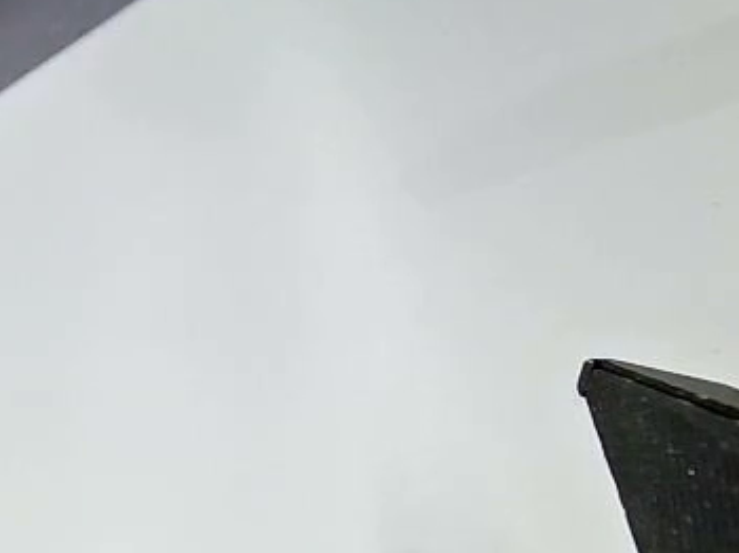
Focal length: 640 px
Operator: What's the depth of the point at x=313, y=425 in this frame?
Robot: 18.9 cm
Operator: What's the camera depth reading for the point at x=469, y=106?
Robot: 23.5 cm
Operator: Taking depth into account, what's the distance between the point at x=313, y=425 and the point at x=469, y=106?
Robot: 12.5 cm
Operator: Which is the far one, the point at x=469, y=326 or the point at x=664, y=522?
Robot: the point at x=469, y=326
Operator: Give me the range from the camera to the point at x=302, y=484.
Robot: 17.9 cm
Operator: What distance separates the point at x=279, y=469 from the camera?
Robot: 18.5 cm
